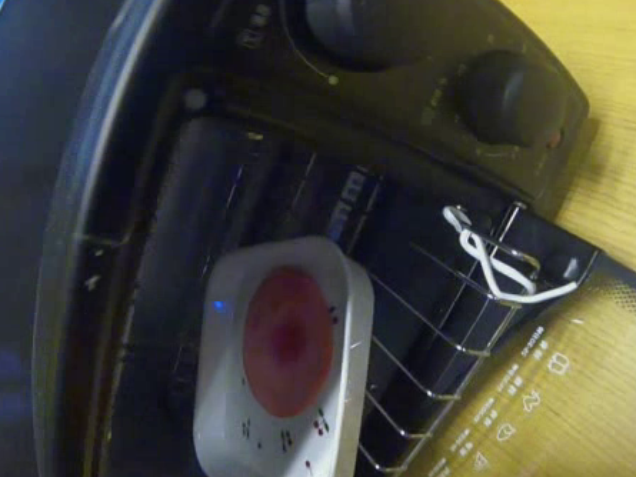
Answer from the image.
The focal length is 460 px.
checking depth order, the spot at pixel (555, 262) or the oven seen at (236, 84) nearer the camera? The oven seen at (236, 84) is closer to the camera.
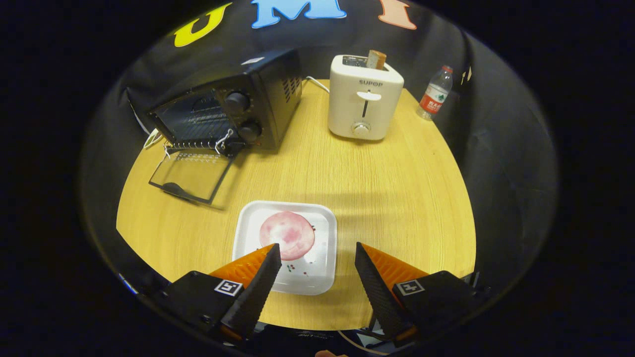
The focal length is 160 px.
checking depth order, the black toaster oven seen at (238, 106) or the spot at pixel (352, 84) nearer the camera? The black toaster oven seen at (238, 106) is closer to the camera.
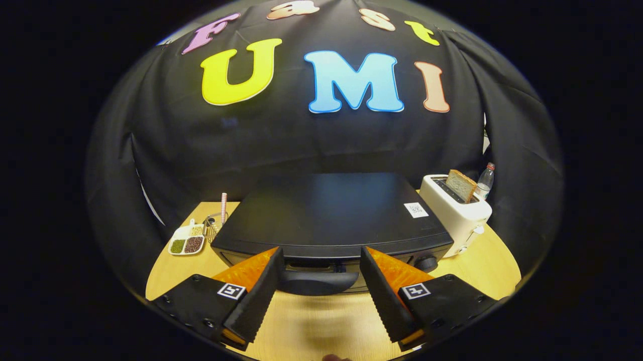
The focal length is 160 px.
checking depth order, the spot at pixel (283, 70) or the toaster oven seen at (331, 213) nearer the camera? The toaster oven seen at (331, 213) is closer to the camera.
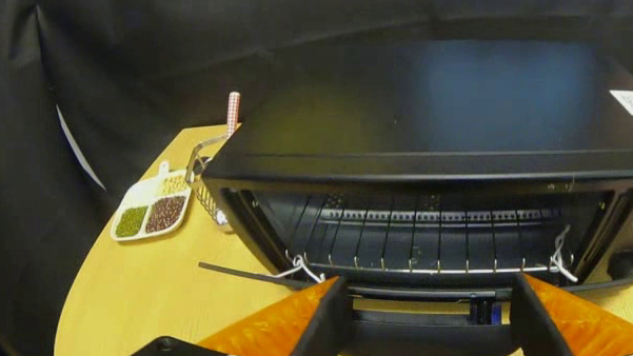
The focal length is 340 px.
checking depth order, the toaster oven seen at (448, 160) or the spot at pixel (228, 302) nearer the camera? The toaster oven seen at (448, 160) is closer to the camera.
